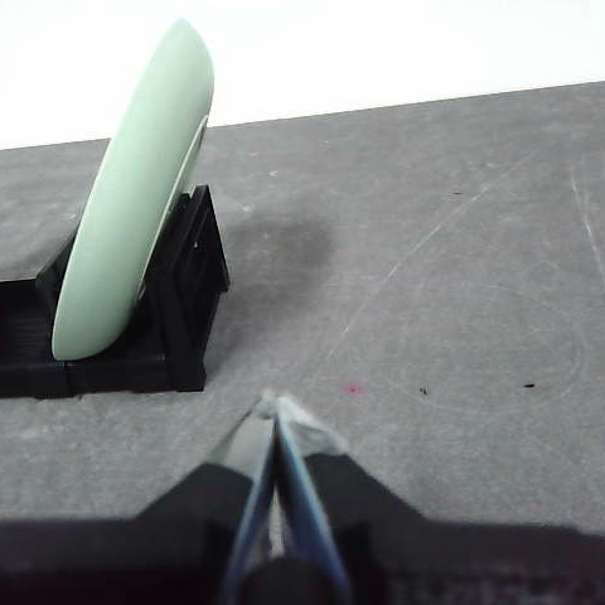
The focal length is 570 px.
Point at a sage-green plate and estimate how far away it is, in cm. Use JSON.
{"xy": [145, 170], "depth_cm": 23.8}
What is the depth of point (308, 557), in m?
0.09
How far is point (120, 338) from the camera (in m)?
0.33
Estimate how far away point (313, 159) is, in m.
0.60
